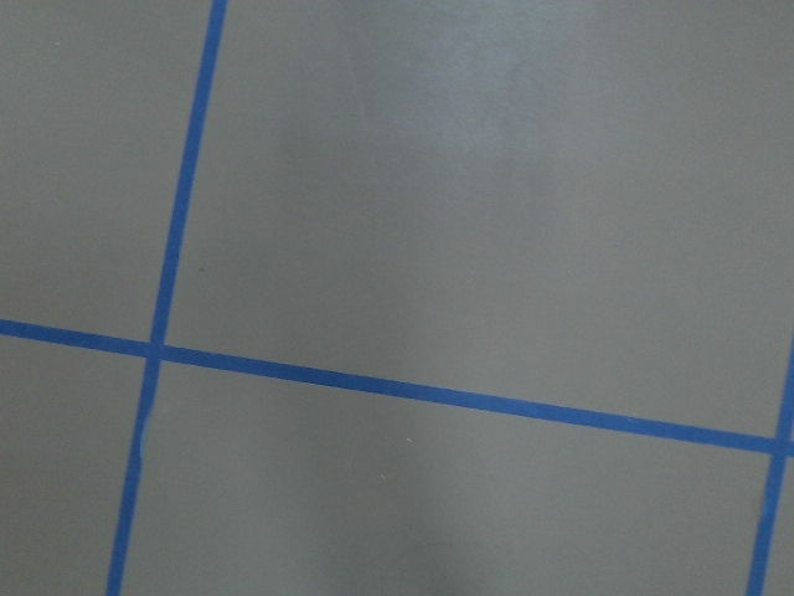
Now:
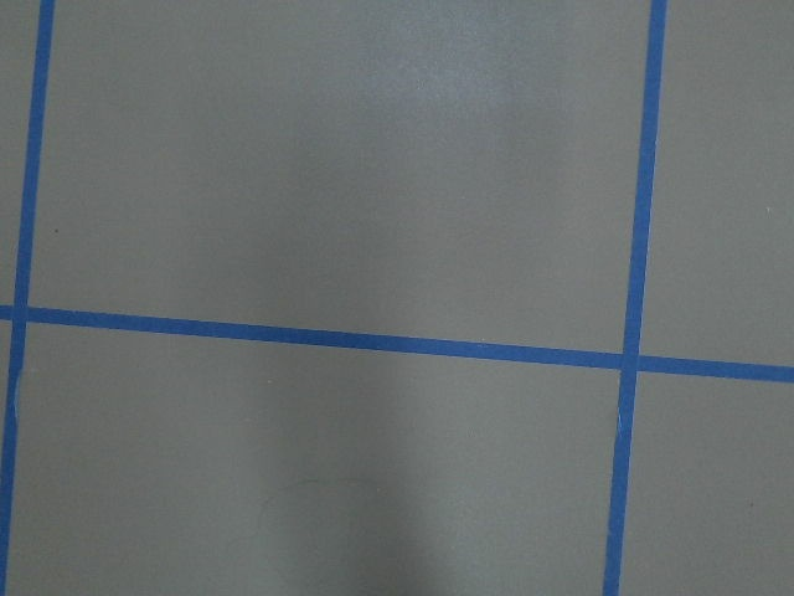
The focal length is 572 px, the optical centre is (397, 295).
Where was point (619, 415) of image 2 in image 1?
[764, 499]
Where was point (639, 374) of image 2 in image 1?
[788, 459]
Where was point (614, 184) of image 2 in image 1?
[776, 265]
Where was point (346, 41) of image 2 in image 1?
[513, 99]
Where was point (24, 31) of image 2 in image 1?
[179, 62]
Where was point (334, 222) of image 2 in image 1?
[487, 283]
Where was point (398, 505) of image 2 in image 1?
[533, 575]
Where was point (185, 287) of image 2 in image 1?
[329, 337]
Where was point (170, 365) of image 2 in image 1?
[308, 416]
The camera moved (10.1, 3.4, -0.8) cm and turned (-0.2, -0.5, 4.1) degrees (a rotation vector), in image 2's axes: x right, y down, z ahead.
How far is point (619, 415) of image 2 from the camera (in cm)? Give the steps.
Match in image 1: (764, 499)
Lens distortion: small
With the camera's turn undone = (764, 499) rotated by (0.2, 0.5, -4.1) degrees = (784, 471)
Parallax in x = 784 - 619 = 165 px
Pixels from centre = 784 - 397 = 387 px
Depth = (focal length * move right - pixels from centre * move ahead) / parallax = (572 * 10.1 - 387 * (-0.8)) / 165 = (5777.2 - (-309.6)) / 165 = 6086.8 / 165 = 36.9 cm
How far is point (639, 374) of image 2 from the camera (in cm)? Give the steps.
Match in image 1: (788, 459)
Lens distortion: small
With the camera's turn undone = (788, 459) rotated by (0.2, 0.5, -4.1) degrees = (806, 429)
Parallax in x = 806 - 639 = 167 px
Pixels from centre = 806 - 397 = 409 px
Depth = (focal length * move right - pixels from centre * move ahead) / parallax = (572 * 10.1 - 409 * (-0.8)) / 167 = (5777.2 - (-327.2)) / 167 = 6104.4 / 167 = 36.6 cm
